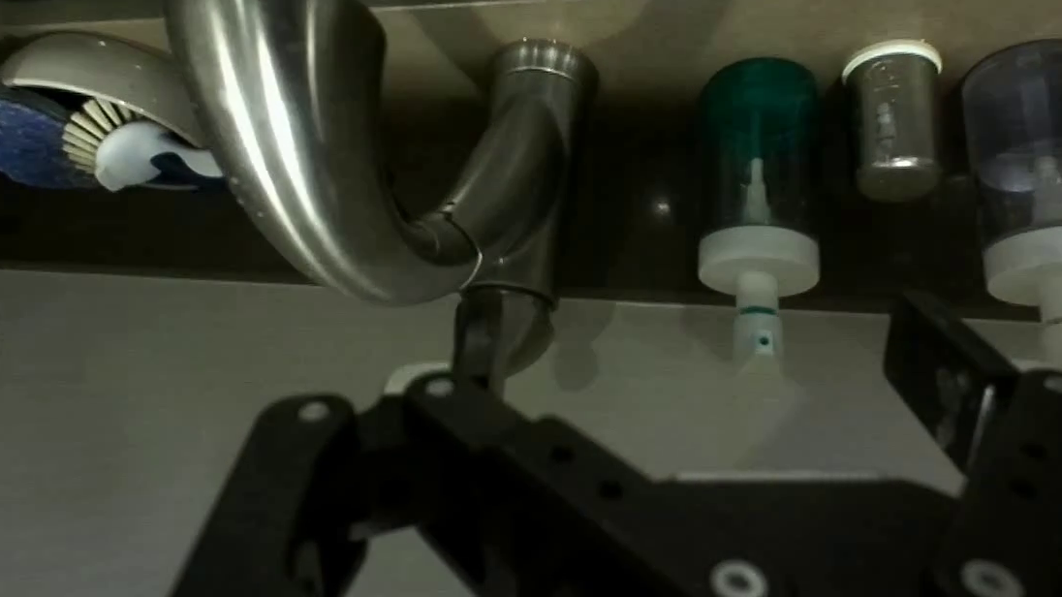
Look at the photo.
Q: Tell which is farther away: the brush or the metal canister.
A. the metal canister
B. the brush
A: B.
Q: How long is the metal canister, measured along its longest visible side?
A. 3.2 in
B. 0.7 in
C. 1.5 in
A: A.
